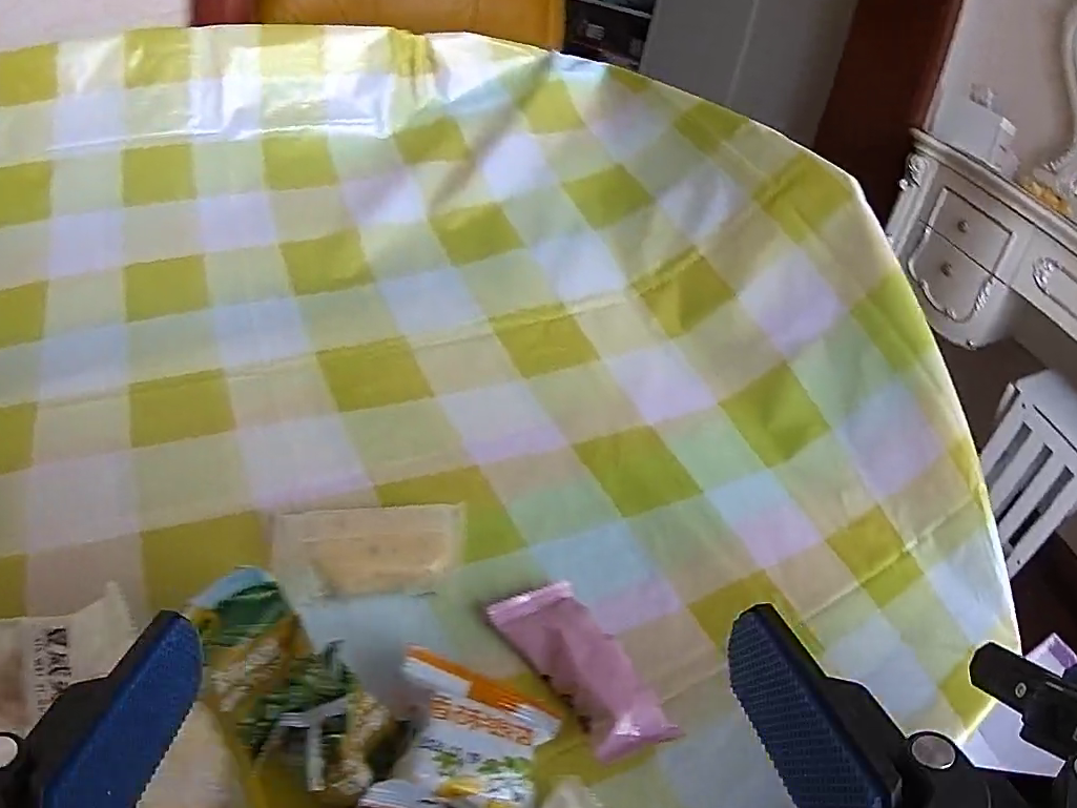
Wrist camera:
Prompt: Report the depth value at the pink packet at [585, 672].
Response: 22.8 cm

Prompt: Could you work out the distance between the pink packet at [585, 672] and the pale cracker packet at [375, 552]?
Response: 9.7 cm

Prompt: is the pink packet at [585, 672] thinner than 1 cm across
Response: Nope

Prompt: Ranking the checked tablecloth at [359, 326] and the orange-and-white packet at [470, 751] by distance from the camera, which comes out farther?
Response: The checked tablecloth

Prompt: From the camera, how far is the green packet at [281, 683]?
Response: 17.6 cm

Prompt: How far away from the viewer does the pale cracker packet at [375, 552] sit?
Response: 26.1 cm

